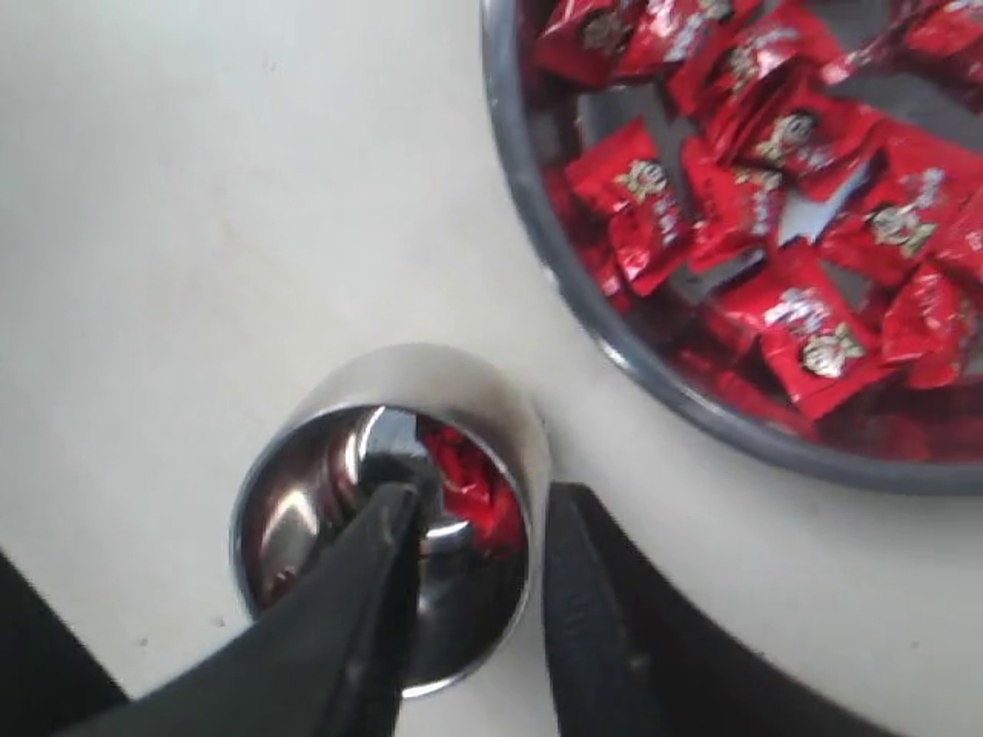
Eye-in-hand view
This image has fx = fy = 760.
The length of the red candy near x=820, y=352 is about 4.1 cm.
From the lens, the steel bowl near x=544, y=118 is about 20.0 cm away.
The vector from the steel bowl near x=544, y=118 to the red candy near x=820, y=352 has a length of 9.9 cm.
